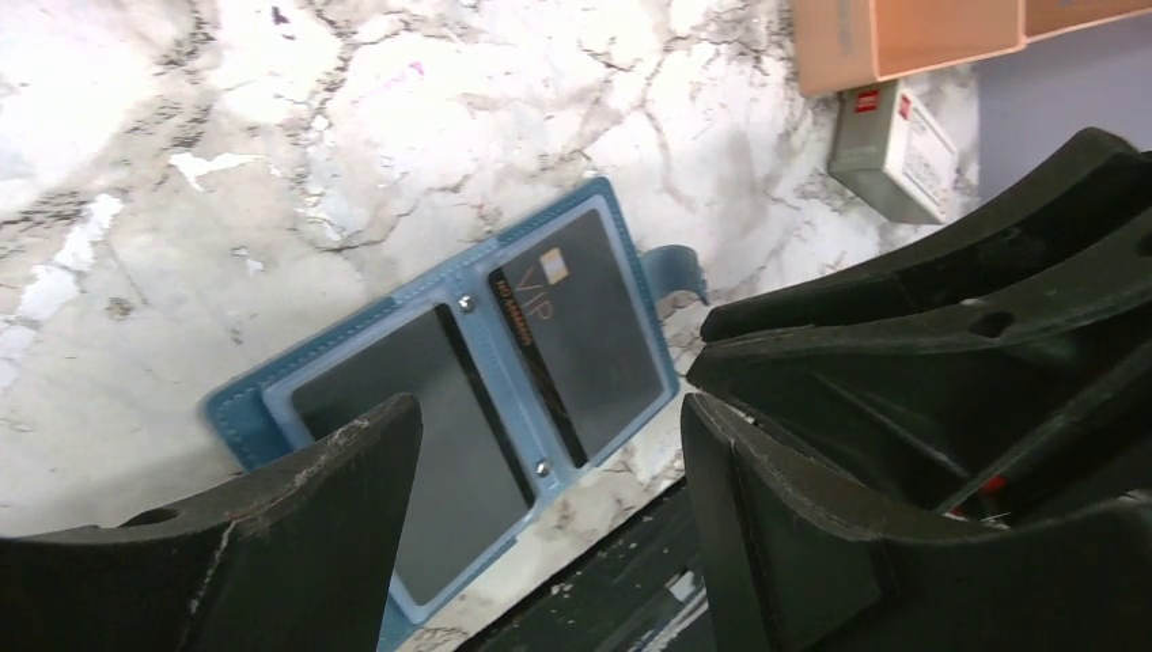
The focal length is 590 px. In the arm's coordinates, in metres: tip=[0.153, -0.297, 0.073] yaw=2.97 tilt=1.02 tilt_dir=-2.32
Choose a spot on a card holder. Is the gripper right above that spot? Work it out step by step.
Card holder: at (518, 338)
Spot straight below the gripper: (448, 382)
Error right in the picture ~ 0.026 m
Error up in the picture ~ 0.013 m
Picture right, in the arm's axes = (cos(yaw), sin(yaw)) = (cos(2.97), sin(2.97)) = (-0.985, 0.171)
Picture up, in the arm's axes = (-sin(yaw), cos(yaw)) = (-0.171, -0.985)
Move = error right * picture right + error up * picture up = 0.026 * (-0.985, 0.171) + 0.013 * (-0.171, -0.985) = (-0.028, -0.008) m
New position = tip + move = (0.153, -0.297) + (-0.028, -0.008) = (0.125, -0.305) m
Distance to move = sqrt((-0.028)**2 + (-0.008)**2) = 0.029 m
Lined up (within 0.02 m)? 0.029 >= 0.02, so no
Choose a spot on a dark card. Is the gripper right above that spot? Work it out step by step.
Dark card: at (469, 499)
Spot straight below the gripper: (448, 382)
Error right in the picture ~ 0.008 m
Error up in the picture ~ -0.041 m
Picture right, in the arm's axes = (cos(yaw), sin(yaw)) = (cos(2.97), sin(2.97)) = (-0.985, 0.171)
Picture up, in the arm's axes = (-sin(yaw), cos(yaw)) = (-0.171, -0.985)
Move = error right * picture right + error up * picture up = 0.008 * (-0.985, 0.171) + (-0.041) * (-0.171, -0.985) = (-0.001, 0.042) m
New position = tip + move = (0.153, -0.297) + (-0.001, 0.042) = (0.152, -0.255) m
Distance to move = sqrt((-0.001)**2 + 0.042**2) = 0.042 m
Lined up (within 0.02 m)? 0.042 >= 0.02, so no
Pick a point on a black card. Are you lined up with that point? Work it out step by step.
Black card: at (573, 318)
Spot straight below the gripper: (448, 382)
Error right in the picture ~ 0.051 m
Error up in the picture ~ 0.019 m
Picture right, in the arm's axes = (cos(yaw), sin(yaw)) = (cos(2.97), sin(2.97)) = (-0.985, 0.171)
Picture up, in the arm's axes = (-sin(yaw), cos(yaw)) = (-0.171, -0.985)
Move = error right * picture right + error up * picture up = 0.051 * (-0.985, 0.171) + 0.019 * (-0.171, -0.985) = (-0.053, -0.010) m
New position = tip + move = (0.153, -0.297) + (-0.053, -0.010) = (0.100, -0.307) m
Distance to move = sqrt((-0.053)**2 + (-0.010)**2) = 0.054 m
Lined up (within 0.02 m)? 0.054 >= 0.02, so no
